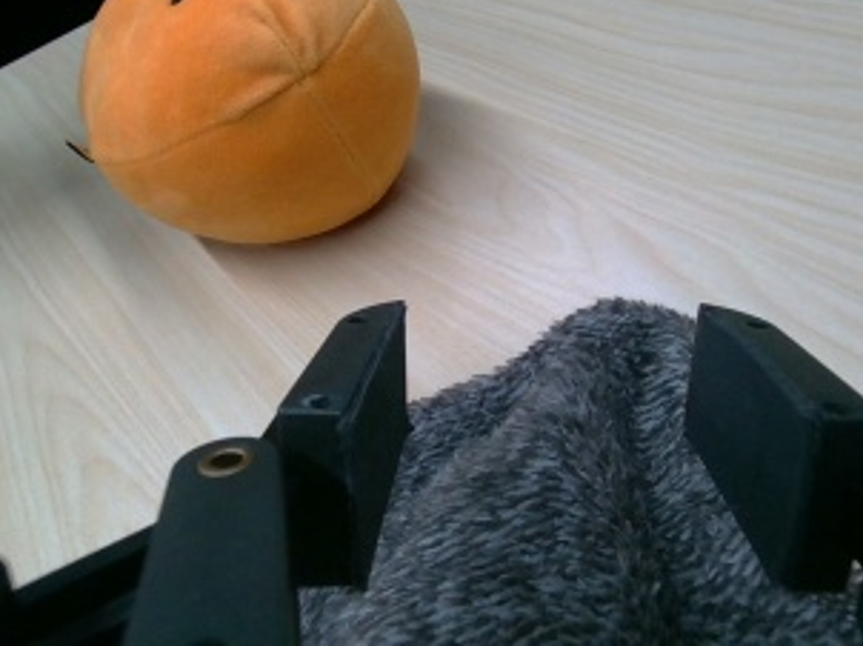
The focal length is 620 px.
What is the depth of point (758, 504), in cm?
7.7
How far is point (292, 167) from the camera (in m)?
0.207
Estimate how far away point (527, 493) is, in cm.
9.9
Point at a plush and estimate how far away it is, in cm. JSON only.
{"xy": [250, 72], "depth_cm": 18.8}
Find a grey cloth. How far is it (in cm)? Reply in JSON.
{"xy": [507, 478], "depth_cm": 10.2}
